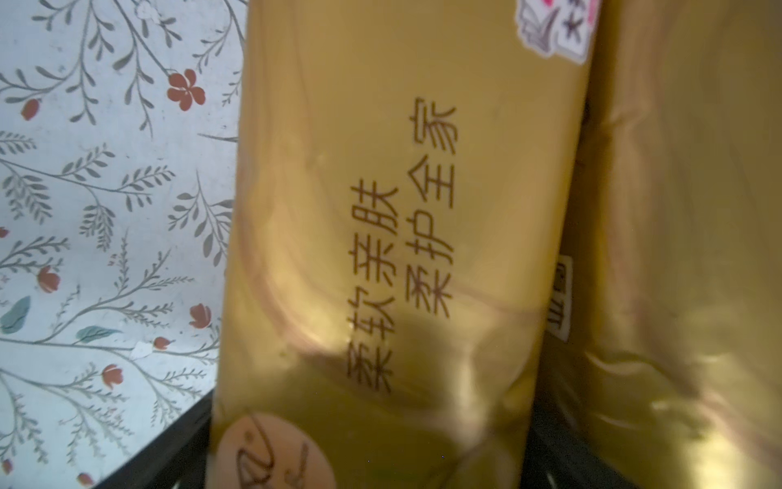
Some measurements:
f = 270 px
the twin gold pack at (685,254) horizontal side vs hand	Right
